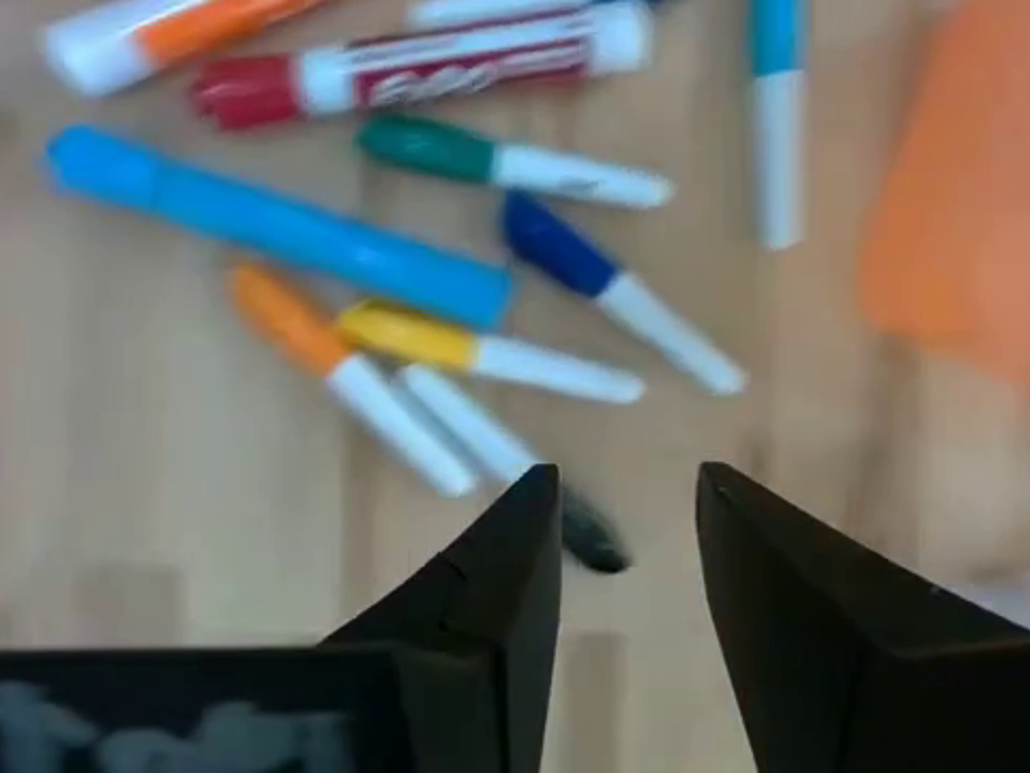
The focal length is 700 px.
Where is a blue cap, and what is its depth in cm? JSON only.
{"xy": [104, 164], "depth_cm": 17.2}
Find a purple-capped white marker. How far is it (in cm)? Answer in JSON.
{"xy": [543, 239], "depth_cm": 19.8}
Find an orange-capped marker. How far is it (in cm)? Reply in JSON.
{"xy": [282, 314], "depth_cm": 18.6}
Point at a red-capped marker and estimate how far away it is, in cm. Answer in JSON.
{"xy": [586, 41], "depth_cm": 18.9}
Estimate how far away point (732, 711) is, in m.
0.228
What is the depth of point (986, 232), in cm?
22.9
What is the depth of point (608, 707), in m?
0.221
